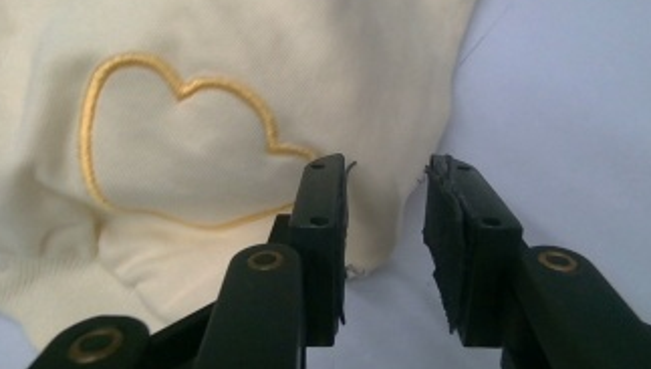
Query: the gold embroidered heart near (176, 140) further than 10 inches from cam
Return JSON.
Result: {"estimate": false}
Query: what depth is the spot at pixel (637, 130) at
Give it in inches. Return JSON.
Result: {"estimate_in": 6}
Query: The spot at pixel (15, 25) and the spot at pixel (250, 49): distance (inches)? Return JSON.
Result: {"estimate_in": 3}
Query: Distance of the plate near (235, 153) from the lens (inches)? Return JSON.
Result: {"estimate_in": null}
